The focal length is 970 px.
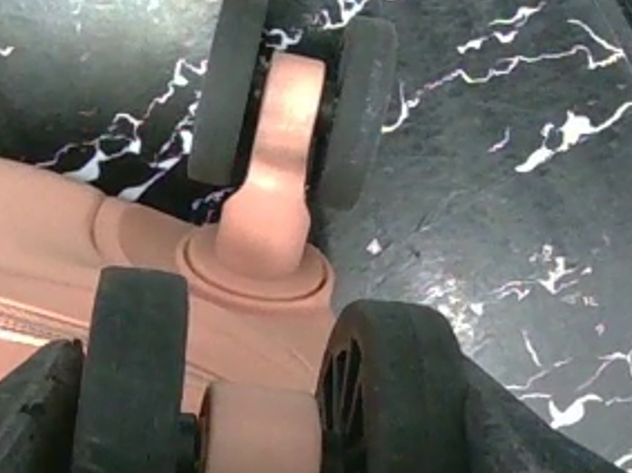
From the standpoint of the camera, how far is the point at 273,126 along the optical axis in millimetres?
255

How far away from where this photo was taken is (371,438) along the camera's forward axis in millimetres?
117

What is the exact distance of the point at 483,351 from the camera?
13.38 inches

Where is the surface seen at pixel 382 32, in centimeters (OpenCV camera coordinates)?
(1.8, -5.4, 25.9)

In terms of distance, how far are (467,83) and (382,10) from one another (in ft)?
0.115

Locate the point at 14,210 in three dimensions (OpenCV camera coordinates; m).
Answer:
(-0.079, -0.007, 0.250)

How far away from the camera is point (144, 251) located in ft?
0.843

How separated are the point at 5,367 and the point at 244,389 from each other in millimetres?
76

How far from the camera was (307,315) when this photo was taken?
25.8cm

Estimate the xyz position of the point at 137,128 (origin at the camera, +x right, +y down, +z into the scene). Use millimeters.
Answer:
(-57, -34, 305)

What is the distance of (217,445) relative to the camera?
0.121 meters

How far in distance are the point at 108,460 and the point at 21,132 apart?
0.709 feet

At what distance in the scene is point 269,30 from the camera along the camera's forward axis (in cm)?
29.2

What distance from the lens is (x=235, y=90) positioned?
255mm

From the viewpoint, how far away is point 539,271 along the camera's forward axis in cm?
32.7
